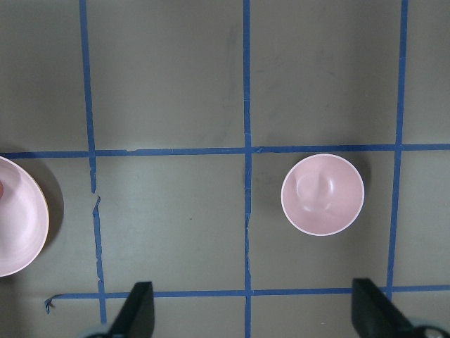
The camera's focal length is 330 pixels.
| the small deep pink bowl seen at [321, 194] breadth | 11.9 centimetres |
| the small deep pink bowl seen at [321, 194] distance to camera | 52.1 centimetres |
